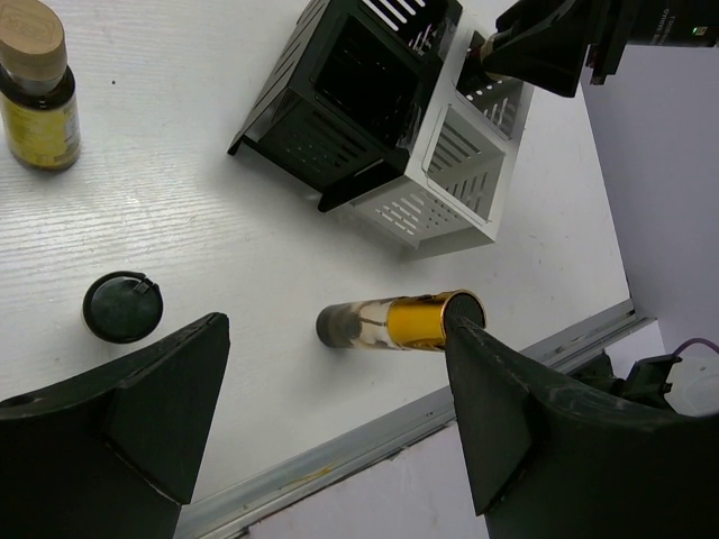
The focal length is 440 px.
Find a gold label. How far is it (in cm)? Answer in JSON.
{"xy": [43, 137], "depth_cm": 26.9}
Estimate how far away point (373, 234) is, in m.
0.474
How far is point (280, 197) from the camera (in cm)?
42.1
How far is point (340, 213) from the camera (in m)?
0.455
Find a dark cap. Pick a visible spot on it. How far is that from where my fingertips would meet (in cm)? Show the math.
Where the fingertips would meet: at (335, 323), depth ≈ 14.9 cm
Dark cap: at (124, 302), depth ≈ 24.6 cm
Ahead = object depth - fingertip depth = 24.6 - 14.9 = 9.7 cm
Right of the fingertips ≈ -12.2 cm
Down from the fingertips ≈ -0.1 cm
Total distance = √(ahead² + right² + down²) = √(9.7² + (-12.2)² + (-0.1)²) = 15.6 cm
